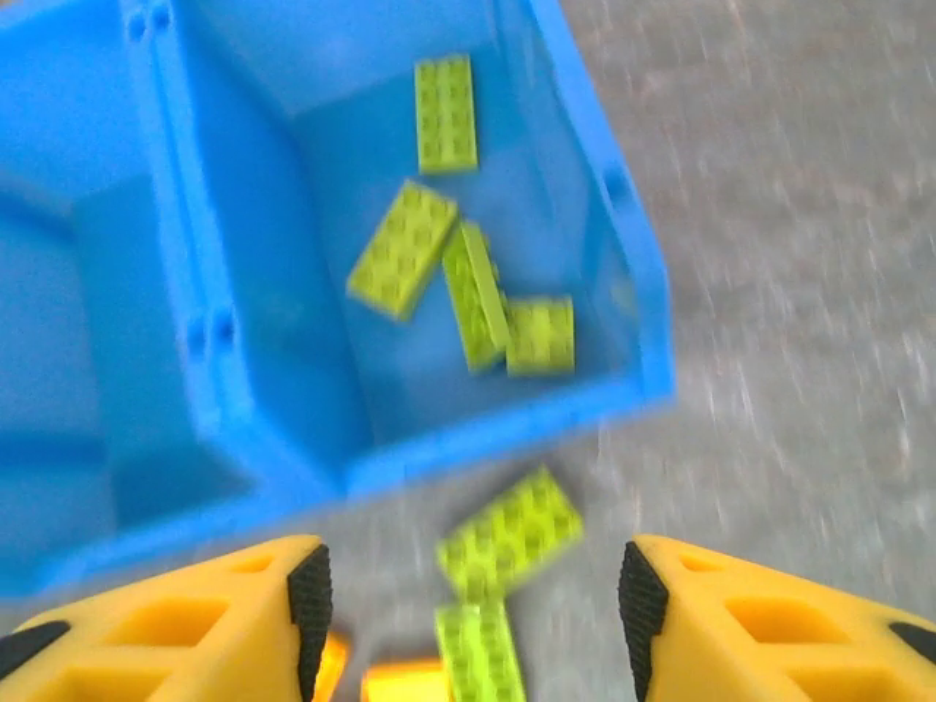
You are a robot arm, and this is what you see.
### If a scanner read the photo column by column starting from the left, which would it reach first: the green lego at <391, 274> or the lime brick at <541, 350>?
The green lego

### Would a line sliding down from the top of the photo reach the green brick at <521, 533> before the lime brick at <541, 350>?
No

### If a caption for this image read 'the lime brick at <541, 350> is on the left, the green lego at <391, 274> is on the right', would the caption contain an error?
Yes

